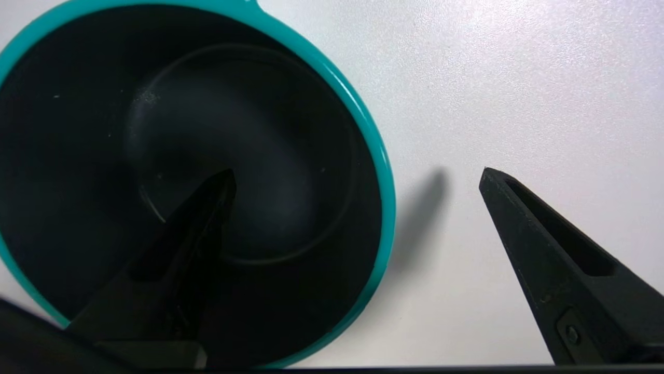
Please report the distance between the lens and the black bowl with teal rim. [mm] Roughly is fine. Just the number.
128
